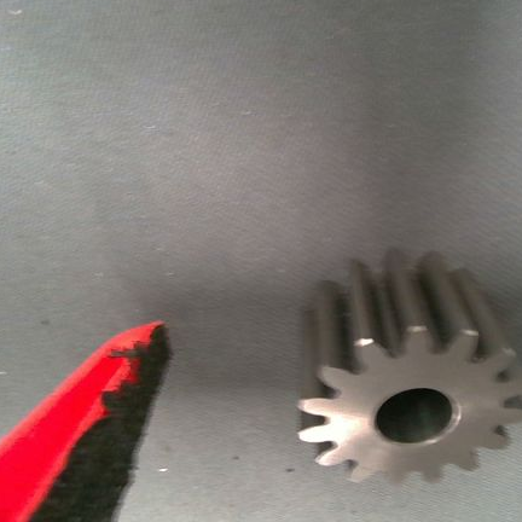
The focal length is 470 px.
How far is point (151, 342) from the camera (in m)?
0.09
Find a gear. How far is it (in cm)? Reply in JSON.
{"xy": [416, 383], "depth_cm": 8.2}
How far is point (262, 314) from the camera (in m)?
0.10
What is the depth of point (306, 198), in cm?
9.1
